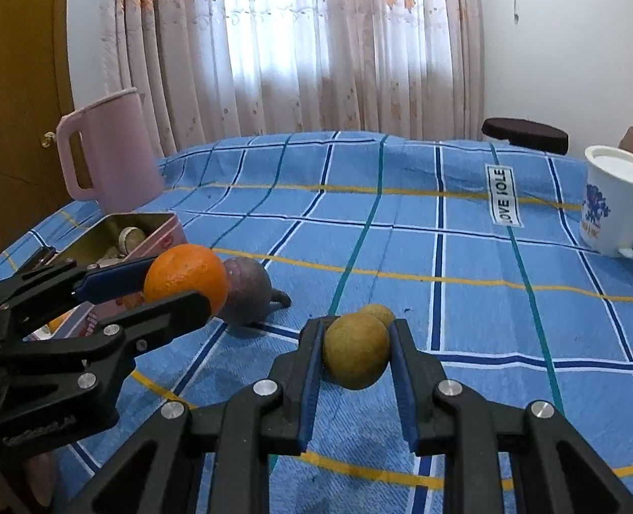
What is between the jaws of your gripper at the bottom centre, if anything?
A roundish, brownish-yellow item that looks like a potato or fruit is between the jaws.

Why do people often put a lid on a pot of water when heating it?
So it boils faster

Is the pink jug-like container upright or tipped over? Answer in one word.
Upright

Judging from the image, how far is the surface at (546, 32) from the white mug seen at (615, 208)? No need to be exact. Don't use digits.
Two hundred thirty-four centimetres

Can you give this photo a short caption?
Robot grippers over a checked tablecloth

